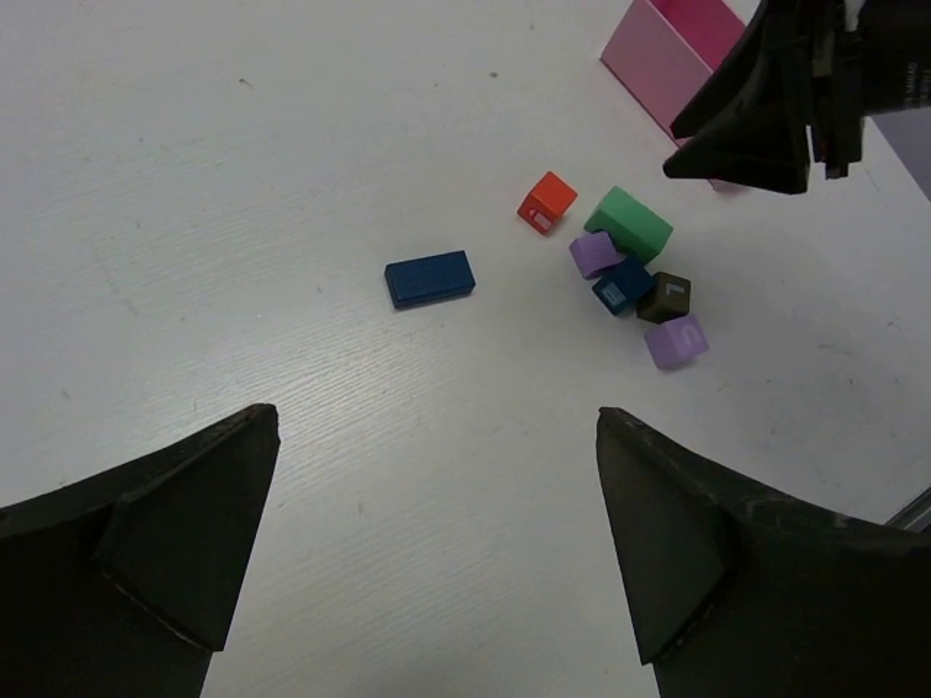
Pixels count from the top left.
The green block near (637, 231) lies ahead of the gripper tips, along the gripper axis, by 27.4 centimetres.
The lateral offset of the purple block near (674, 342) from the gripper fingertips is 16.7 centimetres right.
The lateral shift required before the jaws line up with the green block near (637, 231) is 14.6 centimetres right.
The remaining forward travel before the fingers are even with the purple block near (674, 342) is 19.4 centimetres.
